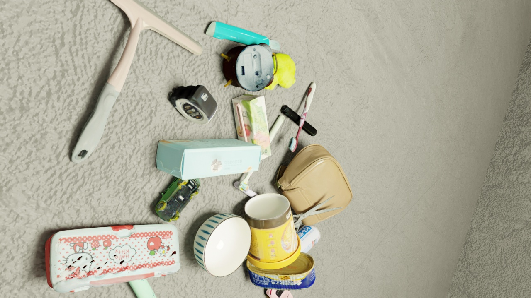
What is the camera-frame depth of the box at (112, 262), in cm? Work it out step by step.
Edges: (45, 263), (179, 251)
Actual size across the line of sight ≈ 20.0 cm
Size in the image = √((179 − 45)² + (263 − 251)²) = 135 px
Focal length ≈ 380 px
Depth = focal length × actual size ÷ size in the image = 380 × 20.0 ÷ 135 = 56.3 cm
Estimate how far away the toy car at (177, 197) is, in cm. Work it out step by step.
Edges: (197, 179), (164, 221)
Actual size across the line of sight ≈ 9.0 cm
Size in the image = √((197 − 164)² + (221 − 179)²) = 53 px
Depth = focal length × actual size ÷ size in the image = 380 × 9.0 ÷ 53 = 64.5 cm
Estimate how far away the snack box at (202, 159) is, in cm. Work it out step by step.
Edges: (155, 160), (260, 158)
Actual size across the line of sight ≈ 18.1 cm
Size in the image = √((260 − 155)² + (160 − 158)²) = 105 px
Depth = focal length × actual size ÷ size in the image = 380 × 18.1 ÷ 105 = 65.5 cm
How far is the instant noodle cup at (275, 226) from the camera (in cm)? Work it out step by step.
Edges: (271, 193), (271, 269)
Actual size across the line of sight ≈ 15.6 cm
Size in the image = 269 − 193 = 76 px
Depth = focal length × actual size ÷ size in the image = 380 × 15.6 ÷ 76 = 78.0 cm
